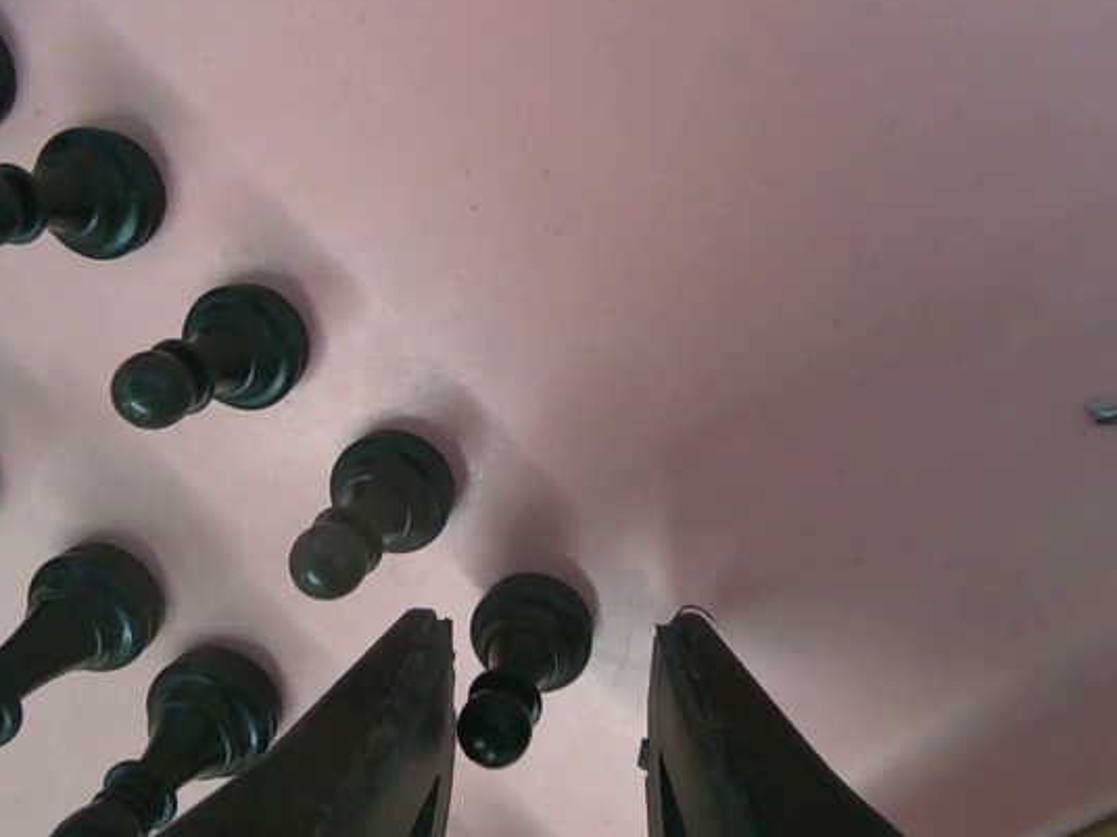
What is the true length of the black pawn at (241,353), not its size in pixels? (in meters) Tell me briefly.

Approximately 0.023 m.

